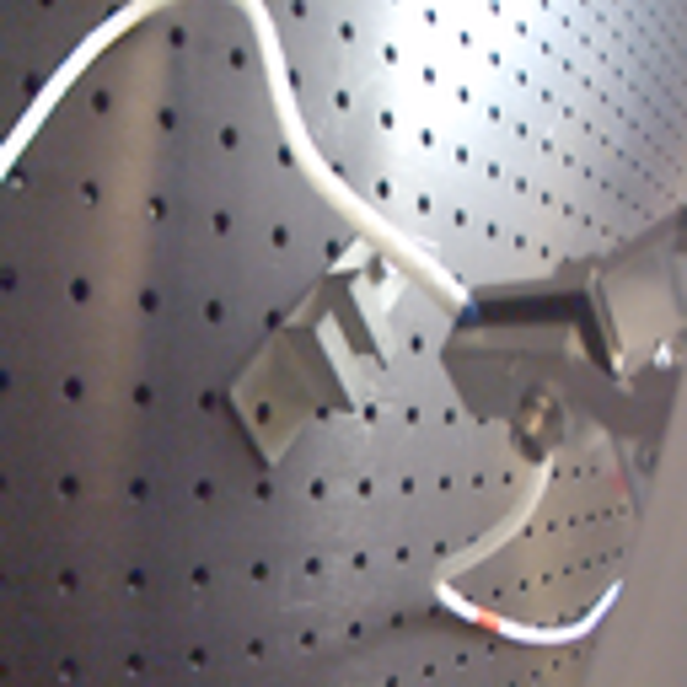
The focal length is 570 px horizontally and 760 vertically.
Looking at this photo, what's the depth of the grey metal fixture at <324, 356>? No need to be exact.

198 mm

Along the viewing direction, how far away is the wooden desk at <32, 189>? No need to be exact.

wooden desk not visible

Work out how far the point at <378, 324> is from the camera's viewpoint. No need to be exact.

210 mm

